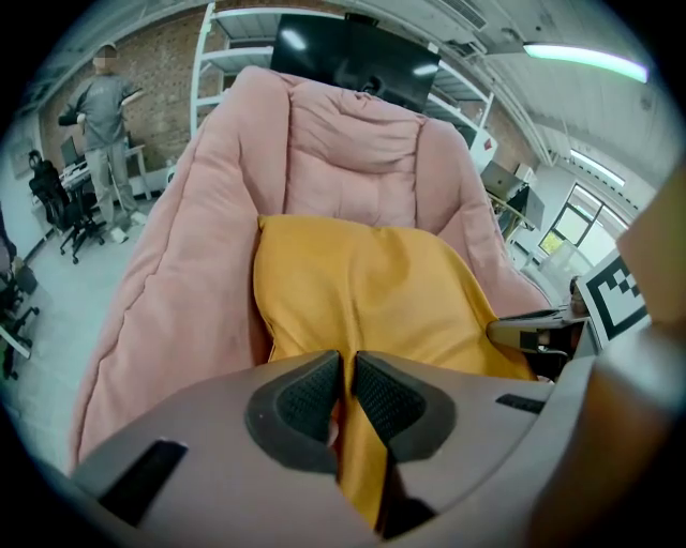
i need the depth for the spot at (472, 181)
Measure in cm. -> 31.3cm
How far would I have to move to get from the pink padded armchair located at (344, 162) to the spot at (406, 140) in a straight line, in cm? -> 19.5cm
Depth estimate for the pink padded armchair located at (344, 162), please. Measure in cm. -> 34.2cm
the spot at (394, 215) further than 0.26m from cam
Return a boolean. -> true
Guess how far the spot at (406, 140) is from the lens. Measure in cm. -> 35.3cm
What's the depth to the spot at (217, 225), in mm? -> 147mm
